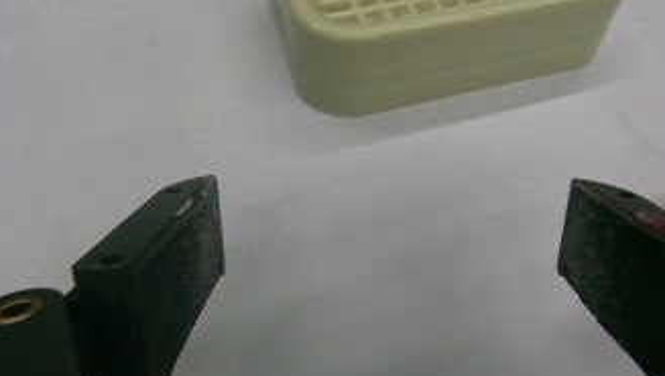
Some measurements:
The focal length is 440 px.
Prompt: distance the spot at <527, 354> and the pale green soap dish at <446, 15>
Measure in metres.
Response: Roughly 0.099 metres in a straight line.

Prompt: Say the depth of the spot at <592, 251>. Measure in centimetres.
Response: The camera is 8.1 centimetres from the spot at <592, 251>.

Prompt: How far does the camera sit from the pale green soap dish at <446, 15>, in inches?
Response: The depth is 5.2 inches.

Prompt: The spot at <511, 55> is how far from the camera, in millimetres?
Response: Approximately 150 millimetres.

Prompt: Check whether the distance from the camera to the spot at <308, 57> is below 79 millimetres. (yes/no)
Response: no

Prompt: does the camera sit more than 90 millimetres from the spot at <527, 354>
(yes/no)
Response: yes

